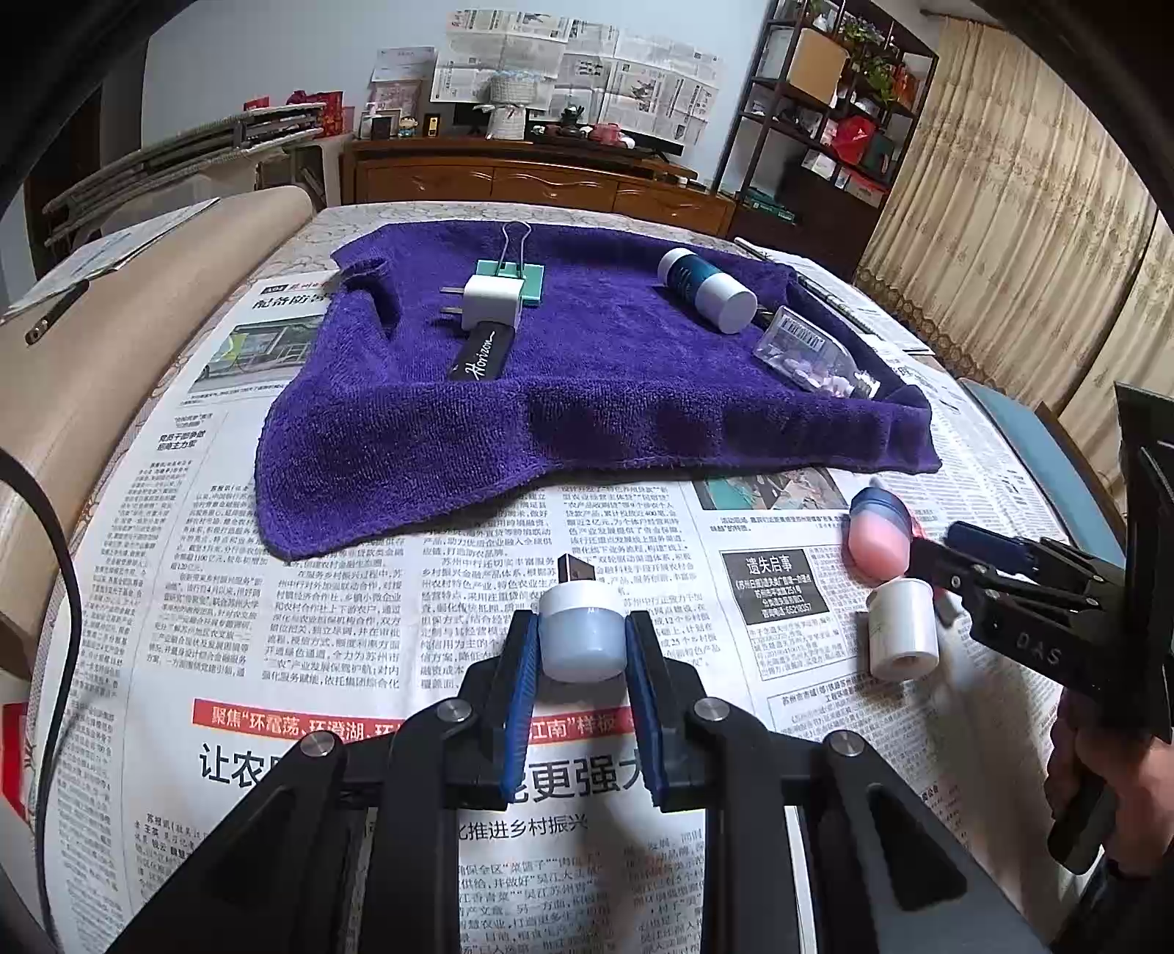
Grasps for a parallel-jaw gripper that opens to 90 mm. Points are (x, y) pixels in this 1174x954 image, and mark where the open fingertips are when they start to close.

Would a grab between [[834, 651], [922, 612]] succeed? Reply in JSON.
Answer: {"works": true}

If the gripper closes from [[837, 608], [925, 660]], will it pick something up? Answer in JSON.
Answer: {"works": true}

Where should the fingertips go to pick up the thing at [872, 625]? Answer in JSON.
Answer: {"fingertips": [[847, 666], [932, 677]]}

